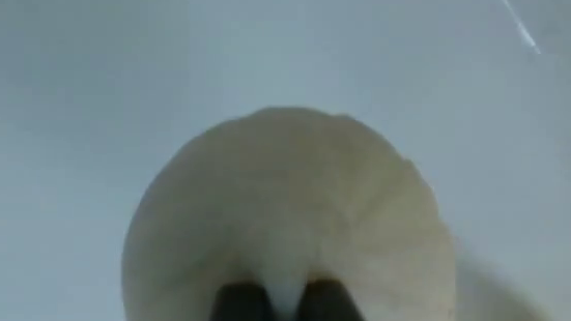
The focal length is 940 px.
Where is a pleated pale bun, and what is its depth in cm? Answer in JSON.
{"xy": [289, 202], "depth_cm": 12.0}
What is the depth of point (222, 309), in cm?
10.8
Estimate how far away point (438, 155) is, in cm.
21.5
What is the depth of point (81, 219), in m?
0.23
